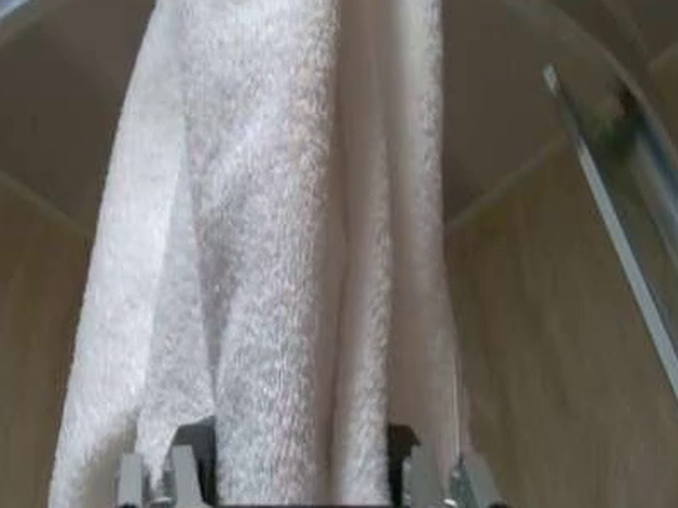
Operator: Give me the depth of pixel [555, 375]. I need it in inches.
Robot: 36.7
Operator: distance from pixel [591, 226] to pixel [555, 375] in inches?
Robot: 7.7
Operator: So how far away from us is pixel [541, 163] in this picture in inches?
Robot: 42.8
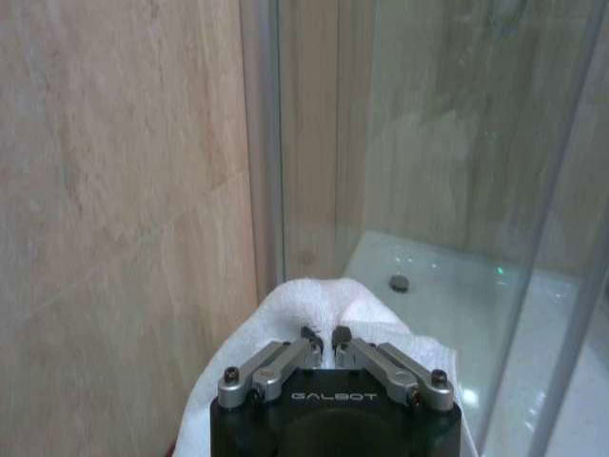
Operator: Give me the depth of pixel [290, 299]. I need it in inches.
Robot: 7.5
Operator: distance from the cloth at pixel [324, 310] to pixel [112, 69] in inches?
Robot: 9.1
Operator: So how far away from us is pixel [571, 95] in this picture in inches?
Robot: 12.7
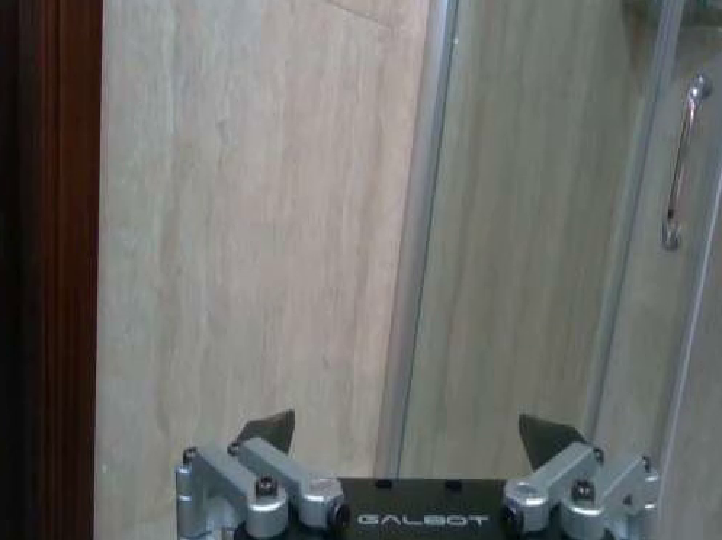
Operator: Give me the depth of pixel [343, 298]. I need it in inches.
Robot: 32.2
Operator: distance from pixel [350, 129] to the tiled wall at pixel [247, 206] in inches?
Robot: 7.6
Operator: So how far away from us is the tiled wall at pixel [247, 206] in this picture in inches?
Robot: 27.1
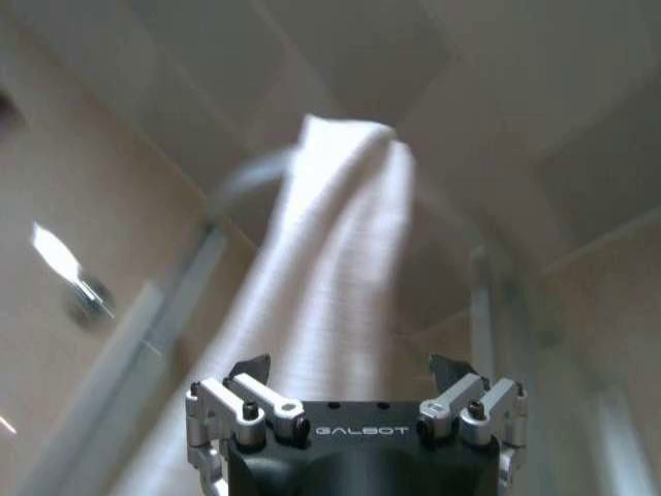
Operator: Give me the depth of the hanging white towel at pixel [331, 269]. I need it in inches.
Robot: 14.5
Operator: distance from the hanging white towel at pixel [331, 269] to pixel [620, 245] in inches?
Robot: 37.7
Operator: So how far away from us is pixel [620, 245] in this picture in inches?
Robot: 36.4
